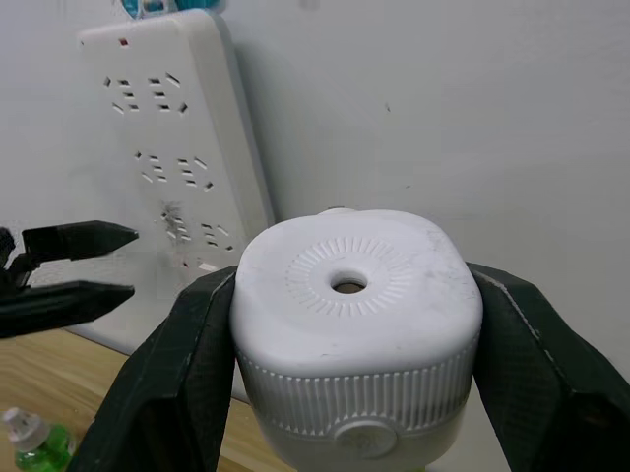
[request] I want to know how far the surface at (153,343) is from the camera. In inches, please.
[reply] around 2.6 inches
[request] What's the distance from my viewpoint to the heater @ (354,296)? In inches, please.
[reply] around 3.3 inches
[request] what depth is the surface at (217,242) at
In inches, please.
[reply] around 8.9 inches
[request] If I'm looking through this camera, how far away is the surface at (274,313)? In inches, please.
[reply] around 3.1 inches
[request] How far back from the surface at (283,39) is the surface at (251,218) along the optical axis? In inches, please.
[reply] around 1.1 inches
